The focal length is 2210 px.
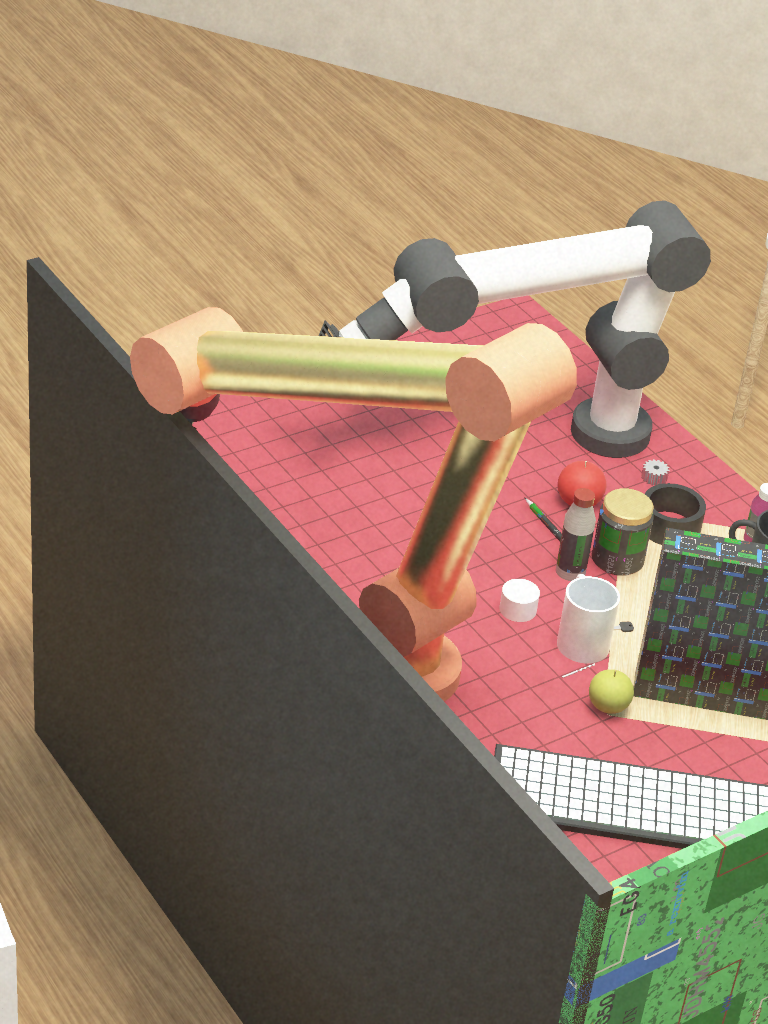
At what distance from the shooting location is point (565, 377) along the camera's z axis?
104.01 inches

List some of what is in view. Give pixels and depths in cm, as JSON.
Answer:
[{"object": "pen", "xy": [544, 519], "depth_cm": 333.6}]

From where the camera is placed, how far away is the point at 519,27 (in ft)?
18.270

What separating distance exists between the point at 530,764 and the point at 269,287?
226.4cm

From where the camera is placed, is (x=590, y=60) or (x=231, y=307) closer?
(x=231, y=307)

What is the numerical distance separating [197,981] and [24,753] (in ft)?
1.876

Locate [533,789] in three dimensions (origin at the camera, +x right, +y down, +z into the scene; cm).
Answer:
(19.5, 36.2, 287.6)

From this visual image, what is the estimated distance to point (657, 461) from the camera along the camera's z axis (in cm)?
345.6

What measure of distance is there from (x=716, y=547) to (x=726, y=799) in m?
0.331

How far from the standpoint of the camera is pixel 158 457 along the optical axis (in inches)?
118.60

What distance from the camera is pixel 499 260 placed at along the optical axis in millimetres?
3237

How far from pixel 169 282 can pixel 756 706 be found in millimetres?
2296

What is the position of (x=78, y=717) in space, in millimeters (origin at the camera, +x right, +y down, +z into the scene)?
(-498, 335, 3596)

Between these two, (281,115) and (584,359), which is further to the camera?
(281,115)

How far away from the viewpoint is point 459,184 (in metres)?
5.400

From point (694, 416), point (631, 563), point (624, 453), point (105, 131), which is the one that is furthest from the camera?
point (105, 131)

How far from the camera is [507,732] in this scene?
2.980 m

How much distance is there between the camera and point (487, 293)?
323.8 centimetres
